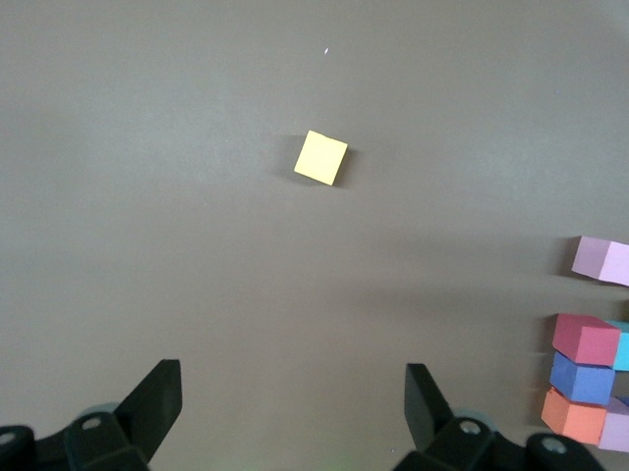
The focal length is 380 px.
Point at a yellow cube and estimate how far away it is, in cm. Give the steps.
Location: (321, 154)
Endpoints: (312, 177), (328, 137)
Apparent span = sqrt((328 - 312)^2 + (177 - 137)^2) = 43 px
Real span: about 6.1 cm
Distance from the camera = focal length * real span / apparent span = 380 * 6.1 / 43 = 53.9 cm
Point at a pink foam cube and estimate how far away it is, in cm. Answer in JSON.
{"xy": [612, 439], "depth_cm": 60.3}
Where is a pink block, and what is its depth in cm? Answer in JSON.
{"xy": [586, 339], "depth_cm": 58.2}
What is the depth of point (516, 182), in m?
0.606
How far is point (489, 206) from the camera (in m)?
0.612
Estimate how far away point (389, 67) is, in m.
0.585
